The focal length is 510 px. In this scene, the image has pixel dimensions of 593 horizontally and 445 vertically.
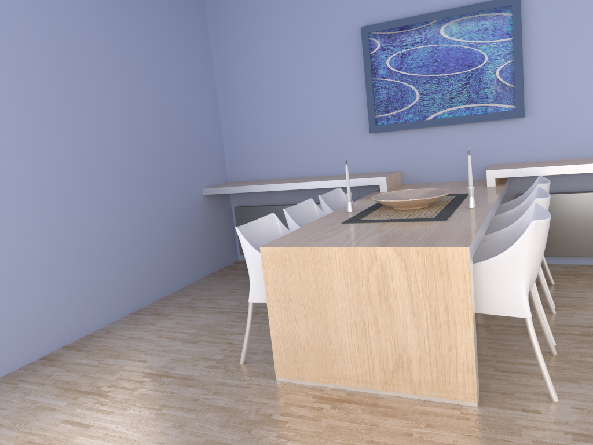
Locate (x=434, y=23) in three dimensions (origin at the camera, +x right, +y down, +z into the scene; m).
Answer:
(1.11, -1.60, 4.13)

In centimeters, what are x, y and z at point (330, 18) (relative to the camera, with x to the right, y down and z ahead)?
(31, -181, 456)

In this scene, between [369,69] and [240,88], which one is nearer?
[369,69]

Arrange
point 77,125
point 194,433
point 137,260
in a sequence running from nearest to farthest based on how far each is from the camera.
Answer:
point 194,433 → point 77,125 → point 137,260

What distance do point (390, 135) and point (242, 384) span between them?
8.82 ft

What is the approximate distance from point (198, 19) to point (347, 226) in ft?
10.3

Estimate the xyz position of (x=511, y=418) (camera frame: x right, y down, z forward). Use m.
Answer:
(0.89, 0.81, 2.13)

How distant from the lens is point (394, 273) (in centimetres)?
229

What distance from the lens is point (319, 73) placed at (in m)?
4.70

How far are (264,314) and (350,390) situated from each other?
1.31 m

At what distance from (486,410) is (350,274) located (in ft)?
2.69

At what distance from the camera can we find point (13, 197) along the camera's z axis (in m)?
3.22

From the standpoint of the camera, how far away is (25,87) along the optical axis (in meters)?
3.31

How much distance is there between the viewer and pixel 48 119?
3452 millimetres

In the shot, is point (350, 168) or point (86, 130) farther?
point (350, 168)

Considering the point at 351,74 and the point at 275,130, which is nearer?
the point at 351,74

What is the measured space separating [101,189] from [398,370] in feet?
8.54

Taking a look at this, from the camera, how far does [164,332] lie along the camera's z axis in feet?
11.7

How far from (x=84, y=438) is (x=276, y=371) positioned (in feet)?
3.10

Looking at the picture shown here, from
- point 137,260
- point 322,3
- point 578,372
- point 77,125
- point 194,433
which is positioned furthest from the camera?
point 322,3

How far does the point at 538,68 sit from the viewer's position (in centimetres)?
393

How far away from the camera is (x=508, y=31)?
3.91 meters

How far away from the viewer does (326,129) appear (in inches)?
188
